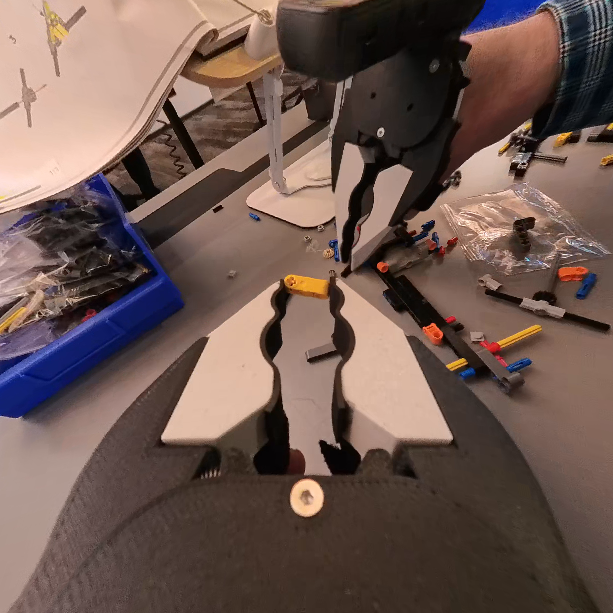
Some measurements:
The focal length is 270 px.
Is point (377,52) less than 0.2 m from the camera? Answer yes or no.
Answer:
Yes.
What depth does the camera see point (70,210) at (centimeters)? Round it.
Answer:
24 cm.
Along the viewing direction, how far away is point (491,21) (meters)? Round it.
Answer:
0.48 m.
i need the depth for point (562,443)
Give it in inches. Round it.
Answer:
6 in.
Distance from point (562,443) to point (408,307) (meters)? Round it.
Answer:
0.12 m.
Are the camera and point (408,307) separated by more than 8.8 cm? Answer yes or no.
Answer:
Yes.
